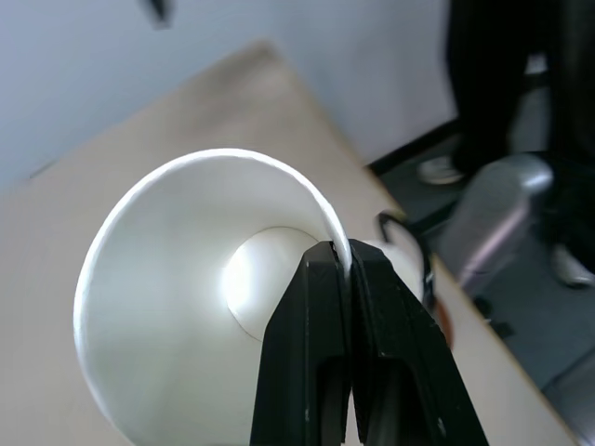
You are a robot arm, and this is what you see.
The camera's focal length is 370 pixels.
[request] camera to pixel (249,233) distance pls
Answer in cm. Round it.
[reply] 14 centimeters
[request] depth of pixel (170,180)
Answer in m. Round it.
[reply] 0.09 meters
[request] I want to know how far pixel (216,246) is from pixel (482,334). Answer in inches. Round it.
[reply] 9 inches
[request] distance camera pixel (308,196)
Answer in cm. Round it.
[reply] 9 centimeters
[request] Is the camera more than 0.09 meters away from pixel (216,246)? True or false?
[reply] True
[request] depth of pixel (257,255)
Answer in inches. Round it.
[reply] 6 inches
